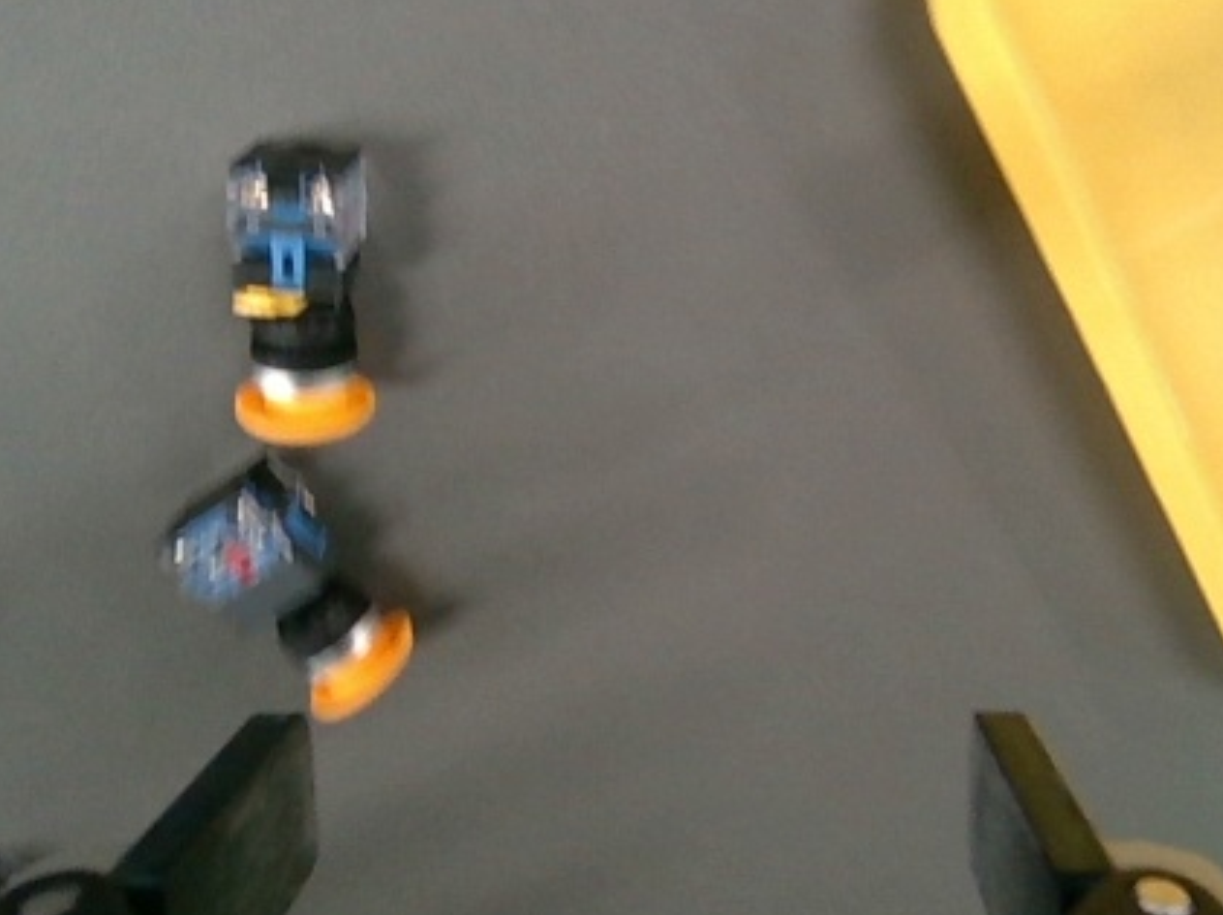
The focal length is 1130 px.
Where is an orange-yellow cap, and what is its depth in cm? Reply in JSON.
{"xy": [321, 413], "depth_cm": 31.6}
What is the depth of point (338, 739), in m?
0.396
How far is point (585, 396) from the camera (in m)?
0.356
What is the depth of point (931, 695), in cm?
42.1
